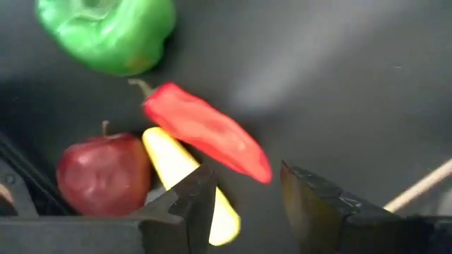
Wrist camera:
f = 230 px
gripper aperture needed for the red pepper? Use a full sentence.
The width of the red pepper is 3.6 cm.
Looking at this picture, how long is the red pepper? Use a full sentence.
Measured along its longest side, the red pepper is about 13.2 cm.
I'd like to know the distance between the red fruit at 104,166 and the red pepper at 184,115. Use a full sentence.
The 3D distance between the red fruit at 104,166 and the red pepper at 184,115 comes to 7.0 cm.
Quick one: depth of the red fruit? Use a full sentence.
Seen from the camera, the red fruit lies at a depth of 16.5 cm.
